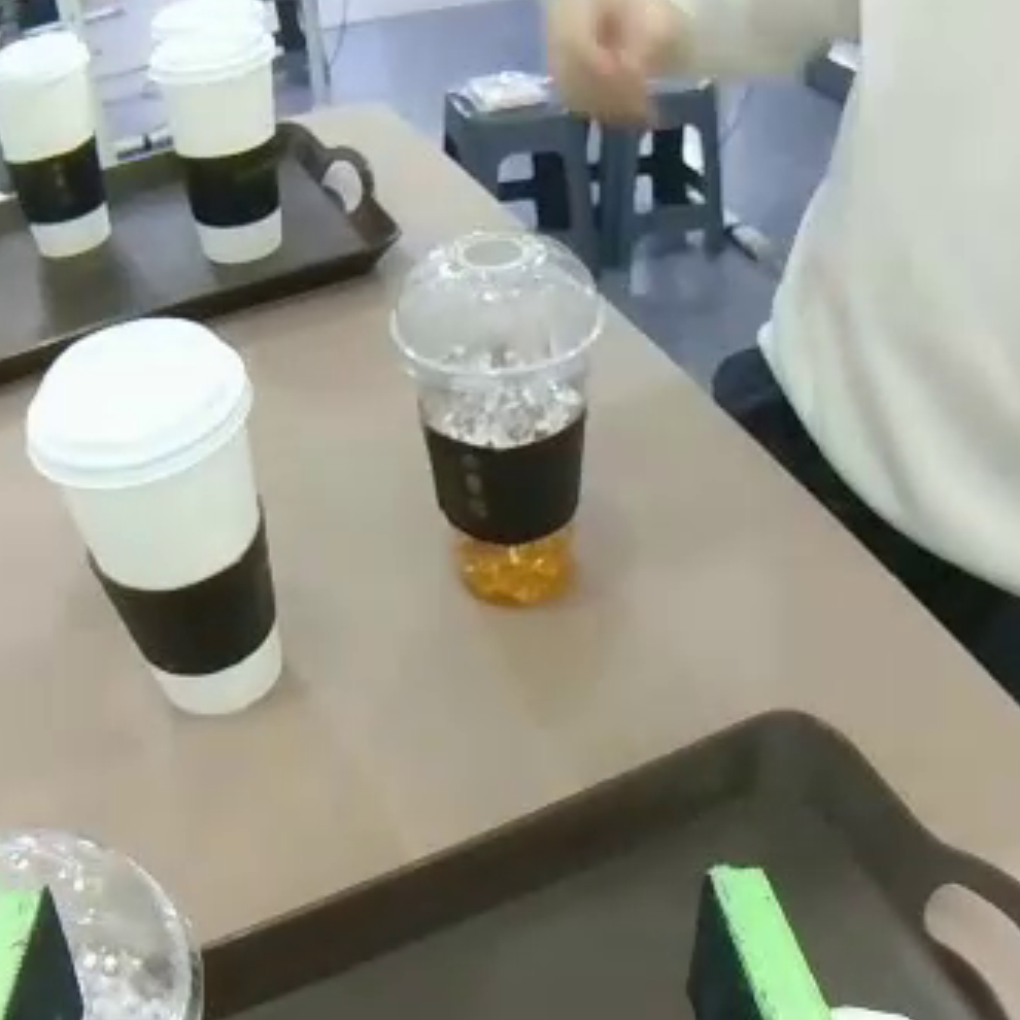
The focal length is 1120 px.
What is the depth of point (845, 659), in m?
0.513
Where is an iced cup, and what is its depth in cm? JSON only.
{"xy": [502, 313], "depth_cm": 43.9}
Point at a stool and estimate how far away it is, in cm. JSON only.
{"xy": [564, 168], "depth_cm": 246.0}
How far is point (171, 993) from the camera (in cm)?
25.5
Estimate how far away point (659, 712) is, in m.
0.497
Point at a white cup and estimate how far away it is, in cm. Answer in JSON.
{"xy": [137, 425], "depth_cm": 39.1}
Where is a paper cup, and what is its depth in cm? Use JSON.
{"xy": [211, 38], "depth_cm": 71.4}
